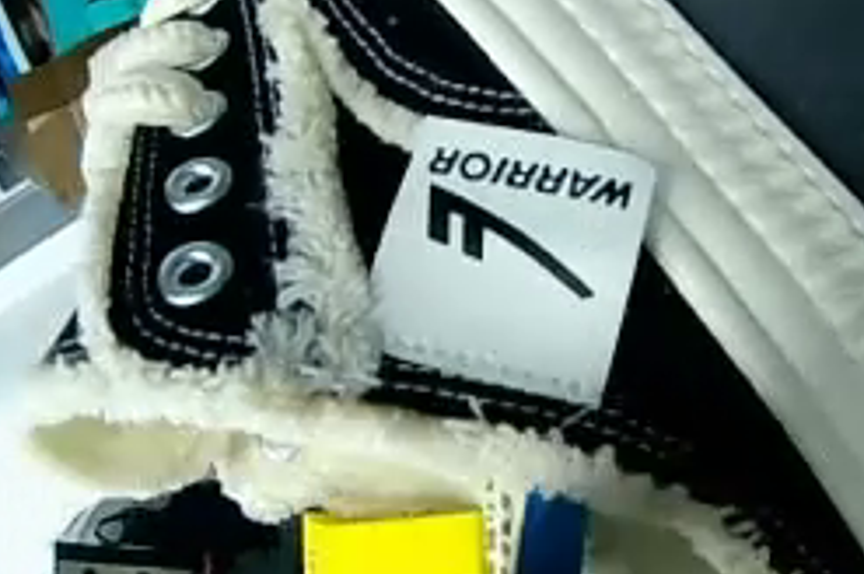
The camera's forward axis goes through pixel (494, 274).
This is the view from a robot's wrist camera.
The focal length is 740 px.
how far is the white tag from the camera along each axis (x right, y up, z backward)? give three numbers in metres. (-0.001, 0.009, -0.098)
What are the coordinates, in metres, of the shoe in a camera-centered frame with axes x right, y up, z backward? (0.036, -0.020, -0.091)
